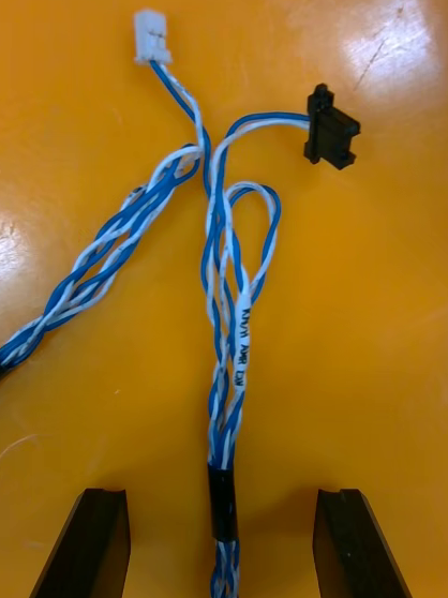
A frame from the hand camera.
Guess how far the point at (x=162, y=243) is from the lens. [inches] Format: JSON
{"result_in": 3.4}
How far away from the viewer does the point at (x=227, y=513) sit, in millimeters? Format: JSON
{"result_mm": 98}
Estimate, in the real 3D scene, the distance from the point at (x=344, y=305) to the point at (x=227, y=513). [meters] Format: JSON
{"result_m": 0.055}
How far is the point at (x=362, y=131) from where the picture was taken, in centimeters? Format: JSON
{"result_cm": 8.4}
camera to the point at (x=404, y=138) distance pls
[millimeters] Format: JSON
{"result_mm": 85}
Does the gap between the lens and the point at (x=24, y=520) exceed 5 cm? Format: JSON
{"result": true}
